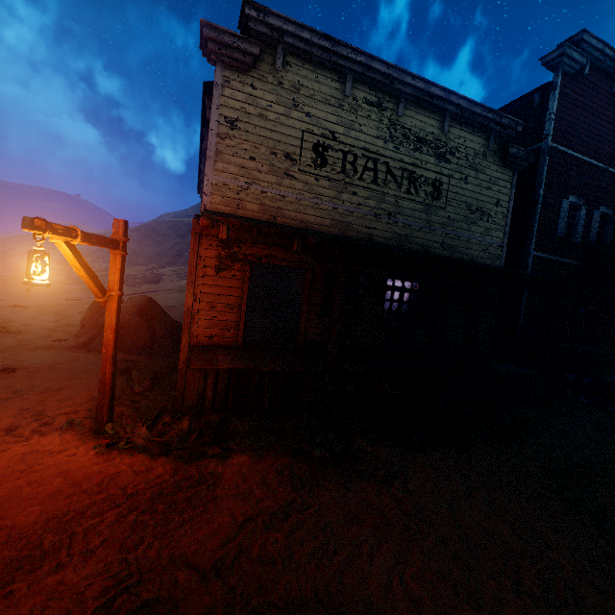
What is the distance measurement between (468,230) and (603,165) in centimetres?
772

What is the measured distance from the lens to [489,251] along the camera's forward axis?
10.6m

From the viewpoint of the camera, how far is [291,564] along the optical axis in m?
3.00

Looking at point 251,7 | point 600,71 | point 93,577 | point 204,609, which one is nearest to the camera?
point 204,609

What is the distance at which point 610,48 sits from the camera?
1140cm

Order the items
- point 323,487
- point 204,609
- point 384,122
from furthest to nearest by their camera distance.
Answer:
point 384,122
point 323,487
point 204,609

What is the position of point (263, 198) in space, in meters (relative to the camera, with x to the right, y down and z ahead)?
(-1.10, -2.75, 7.76)

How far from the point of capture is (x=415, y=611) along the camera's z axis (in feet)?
8.79

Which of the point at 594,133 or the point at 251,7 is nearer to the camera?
the point at 251,7

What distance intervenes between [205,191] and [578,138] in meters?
14.1

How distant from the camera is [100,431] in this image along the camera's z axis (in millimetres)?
4848

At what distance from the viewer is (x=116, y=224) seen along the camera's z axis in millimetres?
4668

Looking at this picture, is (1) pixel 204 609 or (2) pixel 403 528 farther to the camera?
(2) pixel 403 528

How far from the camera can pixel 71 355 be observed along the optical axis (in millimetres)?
8836

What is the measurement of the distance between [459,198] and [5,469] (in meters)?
12.0

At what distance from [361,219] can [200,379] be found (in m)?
6.04

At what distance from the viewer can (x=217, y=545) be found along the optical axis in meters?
3.12

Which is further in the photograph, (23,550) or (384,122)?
(384,122)

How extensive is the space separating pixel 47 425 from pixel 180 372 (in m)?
2.10

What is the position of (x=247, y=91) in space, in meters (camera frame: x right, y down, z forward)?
(-1.44, -5.18, 7.38)

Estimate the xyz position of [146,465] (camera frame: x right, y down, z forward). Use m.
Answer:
(-2.22, 2.18, 4.25)

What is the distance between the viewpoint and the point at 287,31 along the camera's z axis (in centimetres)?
730

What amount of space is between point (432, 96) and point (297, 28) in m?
4.25
